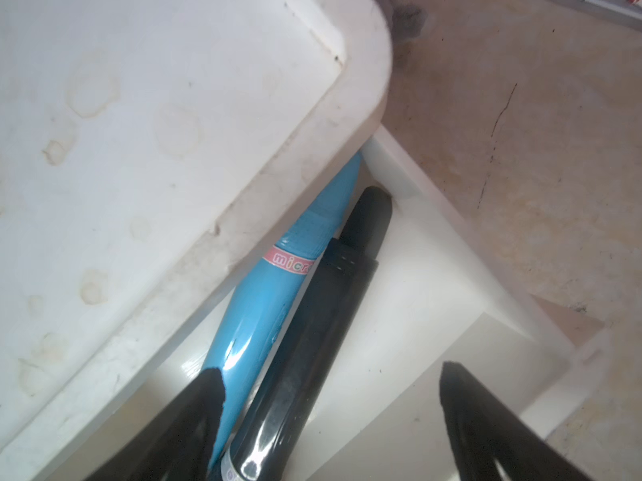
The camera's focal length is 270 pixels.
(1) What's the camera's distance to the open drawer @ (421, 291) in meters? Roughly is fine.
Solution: ~0.17 metres.
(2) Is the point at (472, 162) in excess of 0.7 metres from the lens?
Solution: No.
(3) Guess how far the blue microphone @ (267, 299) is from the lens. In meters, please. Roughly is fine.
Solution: ~0.14 metres.
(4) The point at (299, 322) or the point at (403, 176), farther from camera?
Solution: The point at (299, 322).
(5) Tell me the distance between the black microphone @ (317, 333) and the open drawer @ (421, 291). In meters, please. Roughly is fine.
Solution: ~0.07 metres.
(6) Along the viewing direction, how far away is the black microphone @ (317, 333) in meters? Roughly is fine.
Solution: ~0.15 metres.
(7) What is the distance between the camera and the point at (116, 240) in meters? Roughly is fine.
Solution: ~0.12 metres.
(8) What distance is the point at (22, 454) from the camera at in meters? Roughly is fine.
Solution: ~0.11 metres.
